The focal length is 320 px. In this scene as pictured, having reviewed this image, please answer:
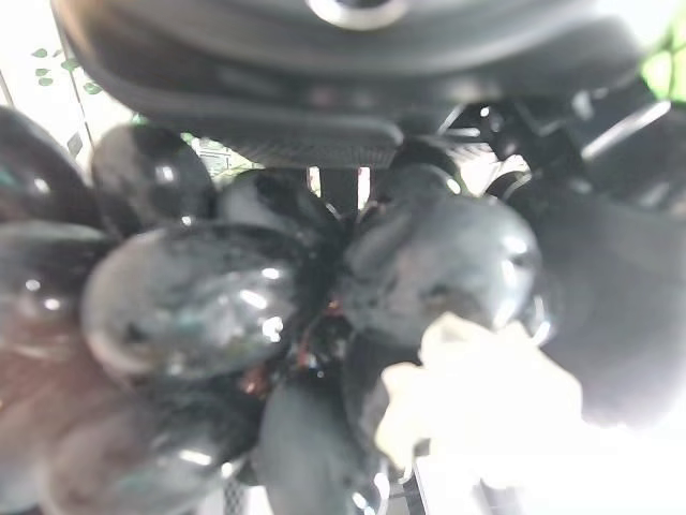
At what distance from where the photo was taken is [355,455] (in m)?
0.061

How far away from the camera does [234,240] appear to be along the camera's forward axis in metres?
0.060

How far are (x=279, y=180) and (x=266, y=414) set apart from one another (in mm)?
52

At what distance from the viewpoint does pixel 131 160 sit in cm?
6.6

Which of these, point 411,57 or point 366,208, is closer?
point 411,57

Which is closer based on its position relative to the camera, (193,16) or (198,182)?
(193,16)

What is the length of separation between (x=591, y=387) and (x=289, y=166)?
9.1 centimetres

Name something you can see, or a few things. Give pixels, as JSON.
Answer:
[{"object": "black grapes", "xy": [215, 302]}]

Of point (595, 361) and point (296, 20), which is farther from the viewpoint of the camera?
point (595, 361)

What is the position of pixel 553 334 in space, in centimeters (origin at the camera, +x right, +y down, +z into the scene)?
(3.9, 1.3, 6.6)

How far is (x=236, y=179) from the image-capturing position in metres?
0.076

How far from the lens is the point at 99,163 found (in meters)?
0.068

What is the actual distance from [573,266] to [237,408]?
7.1 centimetres

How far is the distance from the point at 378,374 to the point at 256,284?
0.027 meters

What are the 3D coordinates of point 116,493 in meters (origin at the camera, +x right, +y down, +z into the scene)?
(-0.041, 0.037, 0.054)

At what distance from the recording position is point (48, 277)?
2.25 inches

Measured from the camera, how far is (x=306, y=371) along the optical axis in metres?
0.069

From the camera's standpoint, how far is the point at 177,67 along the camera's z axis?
1.65 inches
